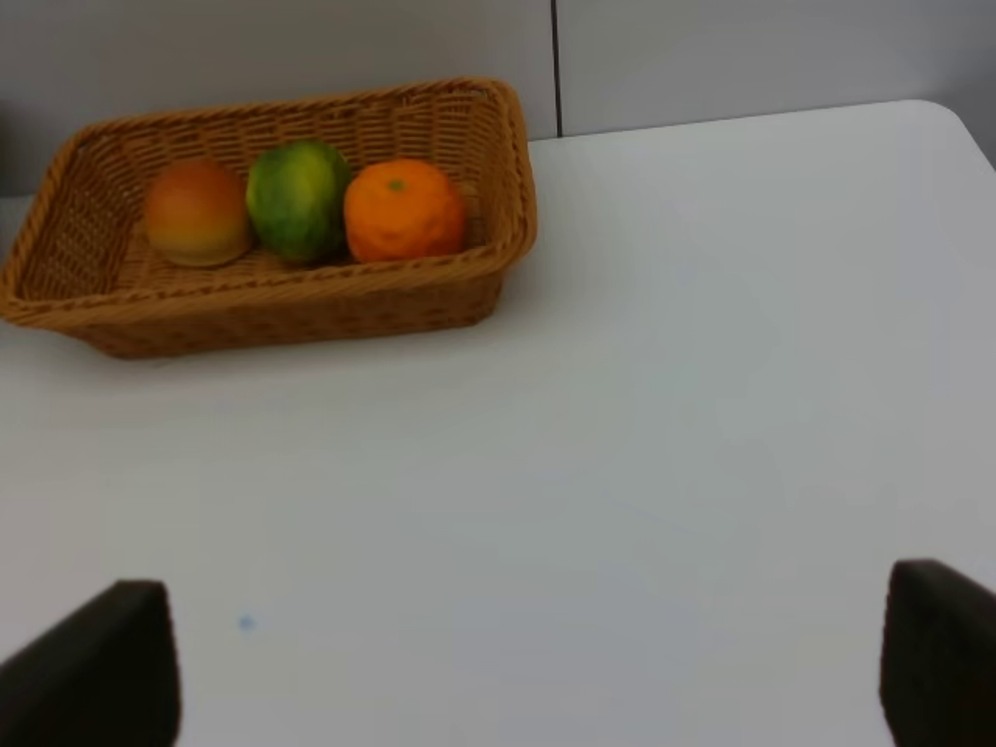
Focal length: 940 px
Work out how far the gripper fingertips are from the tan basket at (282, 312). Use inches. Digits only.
16.3
